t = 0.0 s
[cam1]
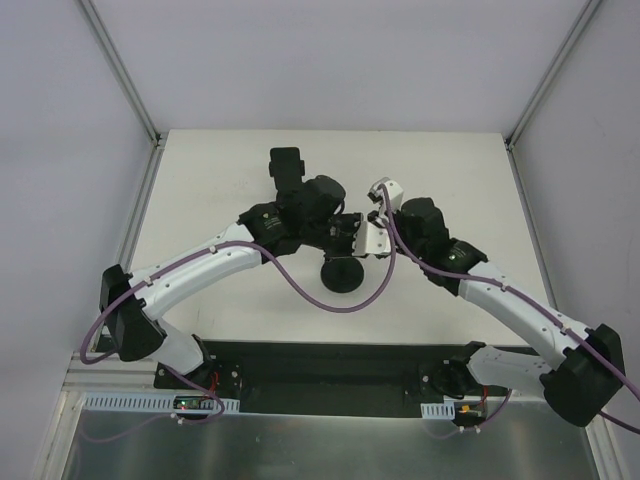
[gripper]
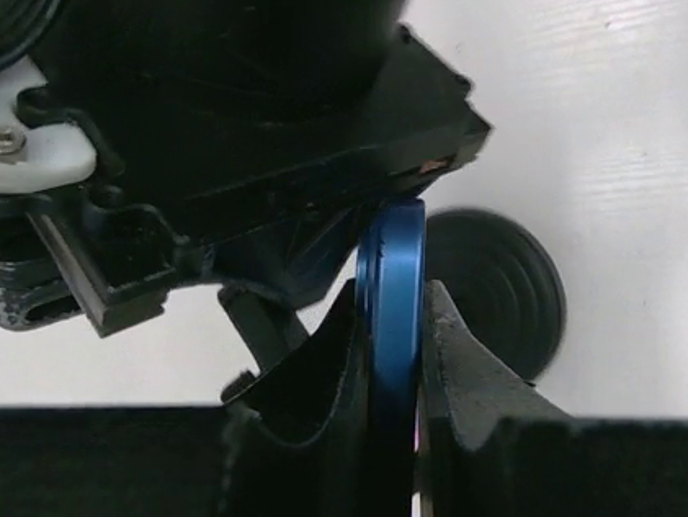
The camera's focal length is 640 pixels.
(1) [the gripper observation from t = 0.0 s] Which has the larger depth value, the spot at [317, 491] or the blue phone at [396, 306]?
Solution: The blue phone at [396, 306]
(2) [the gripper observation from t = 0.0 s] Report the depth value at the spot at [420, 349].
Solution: 4.0 in
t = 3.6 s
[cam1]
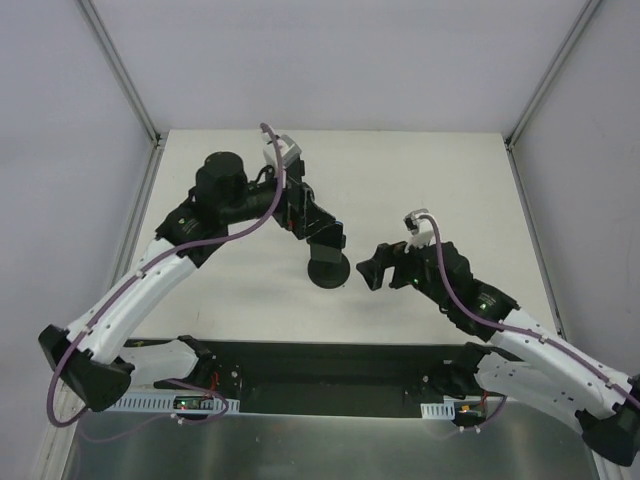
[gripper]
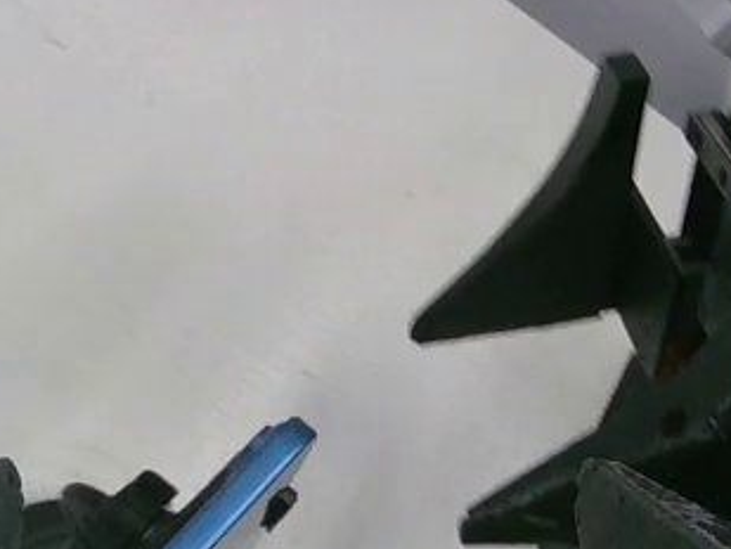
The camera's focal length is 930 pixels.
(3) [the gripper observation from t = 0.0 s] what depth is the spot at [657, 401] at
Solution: 13.2 in
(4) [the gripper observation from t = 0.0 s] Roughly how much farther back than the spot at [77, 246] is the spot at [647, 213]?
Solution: 9.4 in
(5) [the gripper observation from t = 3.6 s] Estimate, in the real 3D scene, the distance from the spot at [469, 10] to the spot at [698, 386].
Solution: 20.9 in
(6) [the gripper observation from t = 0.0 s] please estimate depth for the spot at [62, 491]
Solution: 1.3 in
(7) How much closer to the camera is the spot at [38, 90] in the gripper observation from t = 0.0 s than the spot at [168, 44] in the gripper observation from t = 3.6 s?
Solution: 20.5 in
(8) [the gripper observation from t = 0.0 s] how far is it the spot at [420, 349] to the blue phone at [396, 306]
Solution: 0.4 in
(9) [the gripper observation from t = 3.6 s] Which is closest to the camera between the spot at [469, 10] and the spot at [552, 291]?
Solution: The spot at [552, 291]
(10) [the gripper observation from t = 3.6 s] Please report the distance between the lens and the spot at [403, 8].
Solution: 27.6 in
